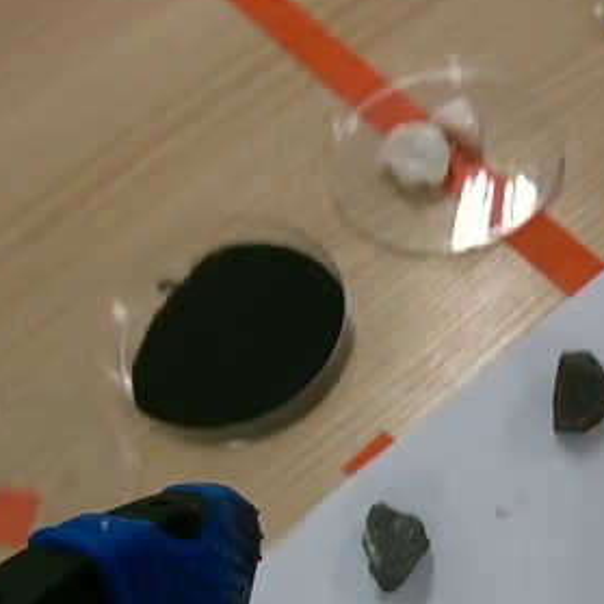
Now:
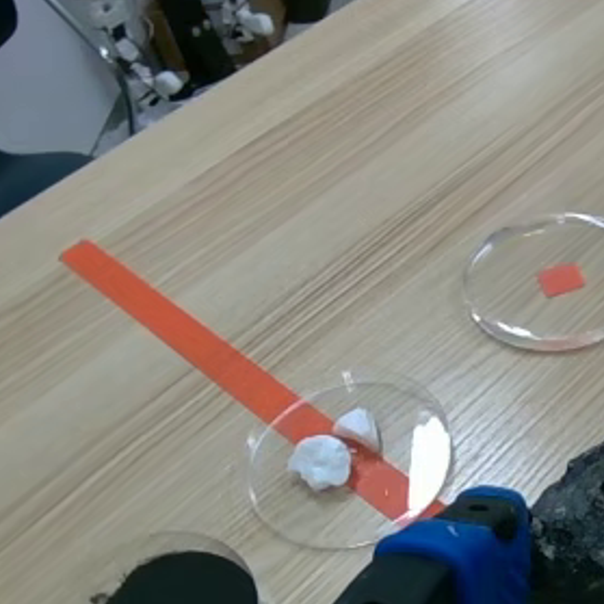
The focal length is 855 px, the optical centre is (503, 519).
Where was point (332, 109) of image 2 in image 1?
out of view
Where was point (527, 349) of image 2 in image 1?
out of view
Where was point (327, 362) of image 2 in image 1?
[424, 44]
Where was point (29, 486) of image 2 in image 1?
[85, 155]
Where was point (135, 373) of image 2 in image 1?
[201, 37]
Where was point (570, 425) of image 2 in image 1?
out of view
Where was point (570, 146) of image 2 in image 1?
out of view
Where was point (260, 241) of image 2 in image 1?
out of view
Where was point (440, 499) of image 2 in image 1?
[545, 211]
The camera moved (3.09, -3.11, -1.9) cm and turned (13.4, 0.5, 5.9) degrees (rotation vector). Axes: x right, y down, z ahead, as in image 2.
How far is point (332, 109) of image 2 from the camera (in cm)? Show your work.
In image 1: out of view, so can't triangulate
Depth: about 51.5 cm
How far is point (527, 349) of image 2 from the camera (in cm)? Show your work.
In image 1: out of view, so can't triangulate
Depth: about 39.5 cm
